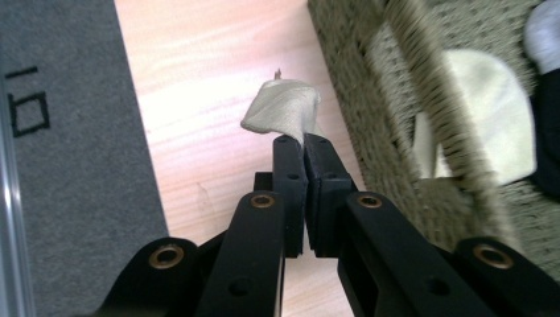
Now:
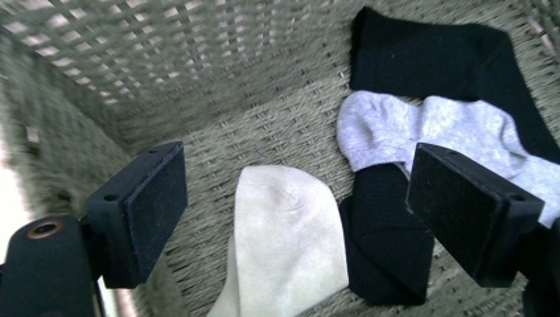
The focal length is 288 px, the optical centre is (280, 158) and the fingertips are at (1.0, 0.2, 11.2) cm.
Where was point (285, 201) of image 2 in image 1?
[491, 78]
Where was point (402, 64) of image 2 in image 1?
out of view
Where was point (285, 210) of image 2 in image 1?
[492, 85]
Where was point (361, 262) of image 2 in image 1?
[542, 157]
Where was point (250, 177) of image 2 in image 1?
[457, 59]
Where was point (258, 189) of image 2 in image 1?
[464, 66]
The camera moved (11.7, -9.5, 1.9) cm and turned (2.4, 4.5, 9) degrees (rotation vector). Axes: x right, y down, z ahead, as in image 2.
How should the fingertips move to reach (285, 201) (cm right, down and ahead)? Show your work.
Match in image 1: (491, 78)
Lens distortion: small
With the camera's turn undone = (491, 78) rotated by (-2.4, -4.5, -9) degrees = (443, 66)
Disparity in x = 443 - 285 = 158 px
Pixels from centre = 443 - 280 = 163 px
Depth = (focal length * move right - pixels from centre * move ahead) / disparity = (288 * 11.7 - 163 * 1.9) / 158 = (3369.6 - 309.7) / 158 = 3059.9 / 158 = 19.4 cm
Right of the camera = (x - centre x) * depth / focal length = (285 - 280) * 19.4 / 288 = 0.3 cm
Down from the camera = (y - centre y) * depth / focal length = (201 - 158) * 19.4 / 288 = 2.9 cm
Offset = (right, down, depth) - fingertips = (0.3, 2.9, 19.4) - (1.0, 0.2, 11.2) = (-0.7, 2.7, 8.2) cm
Between the fingers? no
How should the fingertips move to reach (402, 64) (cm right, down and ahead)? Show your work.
Match in image 1: out of view, so can't triangulate
Depth: about 24.2 cm
Right of the camera = (x - centre x) * depth / focal length = (402 - 280) * 24.2 / 288 = 10.3 cm
Down from the camera = (y - centre y) * depth / focal length = (64 - 158) * 24.2 / 288 = -7.9 cm
Offset = (right, down, depth) - fingertips = (10.3, -7.9, 24.2) - (1.0, 0.2, 11.2) = (9.3, -8.1, 13.0) cm
Between the fingers? no
